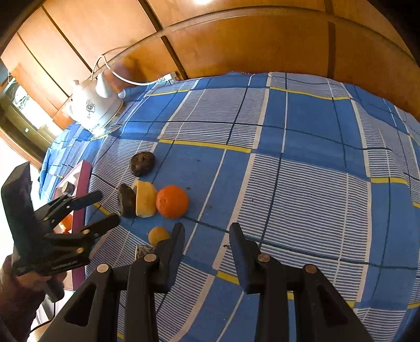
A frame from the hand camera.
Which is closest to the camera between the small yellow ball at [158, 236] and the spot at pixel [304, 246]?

spot at pixel [304, 246]

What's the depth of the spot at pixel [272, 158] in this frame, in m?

0.192

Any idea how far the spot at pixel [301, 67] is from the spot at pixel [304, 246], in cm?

36.1

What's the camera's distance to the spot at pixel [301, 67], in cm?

24.6

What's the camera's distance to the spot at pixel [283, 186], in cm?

17.4

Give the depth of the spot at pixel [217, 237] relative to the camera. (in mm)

173

